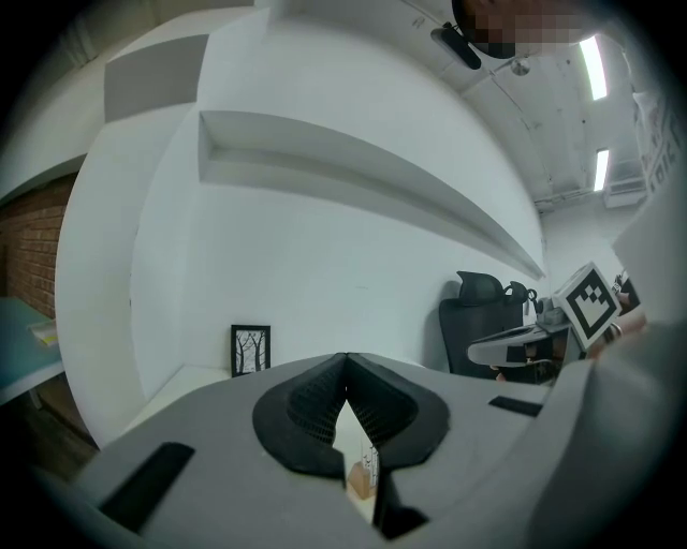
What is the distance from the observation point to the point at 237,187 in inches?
16.37

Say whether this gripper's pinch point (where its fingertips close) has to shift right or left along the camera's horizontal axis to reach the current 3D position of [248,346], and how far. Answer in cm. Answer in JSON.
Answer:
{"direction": "left", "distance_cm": 27.8}

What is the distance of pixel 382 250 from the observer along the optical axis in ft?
1.968

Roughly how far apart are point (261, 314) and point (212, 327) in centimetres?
15.2

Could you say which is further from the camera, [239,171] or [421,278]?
[421,278]

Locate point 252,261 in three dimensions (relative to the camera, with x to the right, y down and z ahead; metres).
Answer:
(-0.266, -0.039, 0.432)

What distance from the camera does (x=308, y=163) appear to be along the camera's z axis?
1.641 ft

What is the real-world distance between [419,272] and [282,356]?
614mm

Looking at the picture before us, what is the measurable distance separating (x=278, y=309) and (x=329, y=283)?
17.4 centimetres

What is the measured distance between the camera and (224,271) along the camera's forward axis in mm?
400

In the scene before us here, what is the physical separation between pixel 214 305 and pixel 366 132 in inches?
27.07

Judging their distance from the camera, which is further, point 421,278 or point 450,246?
point 450,246

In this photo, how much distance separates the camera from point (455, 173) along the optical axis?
0.583 metres

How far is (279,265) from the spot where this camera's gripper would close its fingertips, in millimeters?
413

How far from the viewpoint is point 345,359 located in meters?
0.102

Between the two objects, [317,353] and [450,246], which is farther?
[450,246]

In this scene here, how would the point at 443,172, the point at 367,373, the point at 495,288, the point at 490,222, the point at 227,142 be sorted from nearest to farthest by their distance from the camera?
the point at 367,373, the point at 227,142, the point at 443,172, the point at 495,288, the point at 490,222

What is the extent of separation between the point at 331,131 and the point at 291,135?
123 millimetres

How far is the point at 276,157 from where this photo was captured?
459mm

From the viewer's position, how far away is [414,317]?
64.9 centimetres

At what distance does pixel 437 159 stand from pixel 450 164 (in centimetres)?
10.1

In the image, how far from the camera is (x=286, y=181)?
18.64 inches

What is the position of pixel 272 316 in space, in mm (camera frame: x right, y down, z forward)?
(-213, 124, 444)

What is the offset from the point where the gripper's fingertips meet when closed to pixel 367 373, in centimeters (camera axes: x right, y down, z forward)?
(0.5, 0.2, -2.8)

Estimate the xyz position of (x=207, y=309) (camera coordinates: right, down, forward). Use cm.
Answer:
(-38.7, 9.8, 37.3)

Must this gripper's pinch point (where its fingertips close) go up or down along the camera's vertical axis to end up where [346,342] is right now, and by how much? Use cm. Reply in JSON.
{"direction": "down", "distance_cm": 17.8}

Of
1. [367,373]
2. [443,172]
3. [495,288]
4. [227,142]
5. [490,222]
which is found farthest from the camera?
[490,222]
